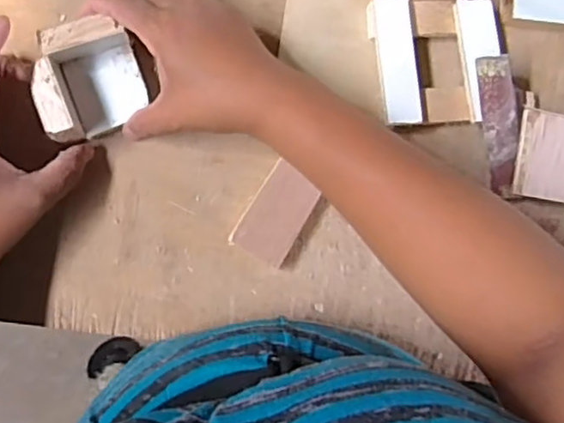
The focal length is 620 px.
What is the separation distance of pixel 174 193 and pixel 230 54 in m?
0.12

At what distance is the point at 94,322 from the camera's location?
43.0cm

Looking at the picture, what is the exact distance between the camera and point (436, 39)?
453mm

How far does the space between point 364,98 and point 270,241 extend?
12.2cm

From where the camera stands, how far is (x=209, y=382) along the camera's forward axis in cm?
36.2

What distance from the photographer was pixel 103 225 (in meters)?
0.43

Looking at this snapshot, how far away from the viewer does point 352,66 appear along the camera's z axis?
0.44 meters

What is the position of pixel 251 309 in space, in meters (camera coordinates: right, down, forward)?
(-0.022, 0.065, 0.443)

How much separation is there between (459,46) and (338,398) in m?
0.28

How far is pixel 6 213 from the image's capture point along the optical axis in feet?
1.22

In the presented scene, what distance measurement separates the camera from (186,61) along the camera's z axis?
364 millimetres

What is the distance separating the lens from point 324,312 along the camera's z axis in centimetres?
45.0

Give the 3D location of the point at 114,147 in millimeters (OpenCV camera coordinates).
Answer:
(-119, -46, 432)

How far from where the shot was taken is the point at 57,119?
38.4cm

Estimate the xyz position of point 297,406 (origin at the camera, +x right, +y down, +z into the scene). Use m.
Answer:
(0.006, 0.082, 0.285)

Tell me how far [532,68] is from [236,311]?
28.2cm

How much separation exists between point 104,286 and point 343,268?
16.6 centimetres

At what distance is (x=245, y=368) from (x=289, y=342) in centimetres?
3.2
